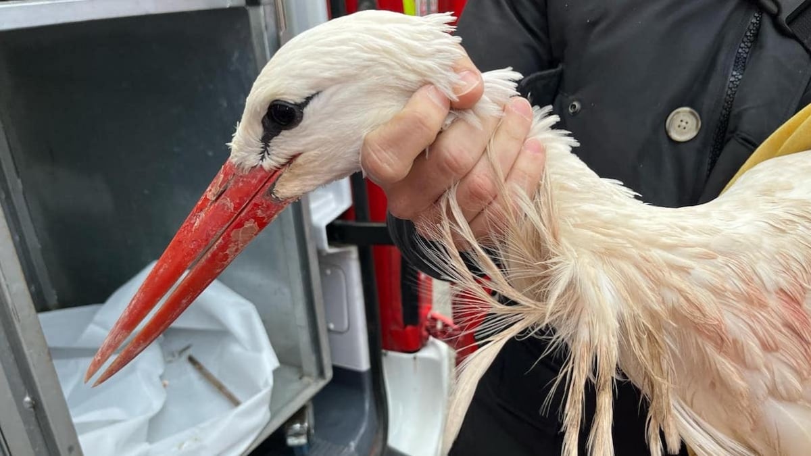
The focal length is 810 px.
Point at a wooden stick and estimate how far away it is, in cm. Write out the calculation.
Pixel: (213, 380)
Edge pixels: (188, 356), (238, 404)
Span in pixels = √((238 - 188)² + (404 - 356)²) = 69 px
Physical span ≈ 6.9 cm
Distance = focal length × physical span / span in pixels = 810 × 6.9 / 69 = 81.0 cm
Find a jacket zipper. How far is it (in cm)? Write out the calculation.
Pixel: (734, 88)
Edge pixels: (708, 177), (758, 10)
Span in pixels = √((758 - 708)² + (177 - 10)²) = 174 px
Physical span ≈ 11.4 cm
Distance = focal length × physical span / span in pixels = 810 × 11.4 / 174 = 53.1 cm
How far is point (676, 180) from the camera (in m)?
0.55
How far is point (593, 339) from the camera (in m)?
0.45
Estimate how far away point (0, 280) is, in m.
0.48
